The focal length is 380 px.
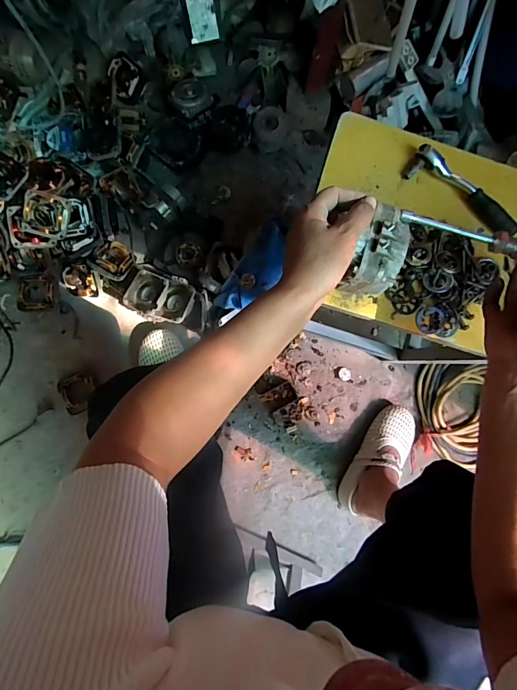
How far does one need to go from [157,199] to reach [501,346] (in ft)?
2.300

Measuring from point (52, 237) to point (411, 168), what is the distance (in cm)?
66.3

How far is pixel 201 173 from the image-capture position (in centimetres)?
87.3

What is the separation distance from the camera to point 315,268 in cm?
33.0

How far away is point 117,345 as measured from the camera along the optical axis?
84.8 centimetres

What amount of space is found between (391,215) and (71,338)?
72.6 cm

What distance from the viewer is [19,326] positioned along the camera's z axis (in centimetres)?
83.8

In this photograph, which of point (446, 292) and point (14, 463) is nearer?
point (446, 292)

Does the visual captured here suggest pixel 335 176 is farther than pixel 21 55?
No

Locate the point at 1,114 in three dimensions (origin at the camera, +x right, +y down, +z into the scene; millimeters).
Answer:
(-539, -483, 776)

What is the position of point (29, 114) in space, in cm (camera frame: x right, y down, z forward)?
(-52.7, -53.0, 85.4)

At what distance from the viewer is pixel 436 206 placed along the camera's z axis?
47.0 cm

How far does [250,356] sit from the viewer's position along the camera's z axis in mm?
328

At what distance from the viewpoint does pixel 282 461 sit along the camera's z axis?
860 mm

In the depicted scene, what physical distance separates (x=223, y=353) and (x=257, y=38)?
87.5cm

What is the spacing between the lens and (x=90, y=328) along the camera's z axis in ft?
2.774

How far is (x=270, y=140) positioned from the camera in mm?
859

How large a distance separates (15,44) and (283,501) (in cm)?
113.8

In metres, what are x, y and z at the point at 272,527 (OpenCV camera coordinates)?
(0.030, 0.399, 0.843)

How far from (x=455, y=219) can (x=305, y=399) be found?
505 millimetres

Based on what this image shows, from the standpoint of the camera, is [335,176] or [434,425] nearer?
[335,176]
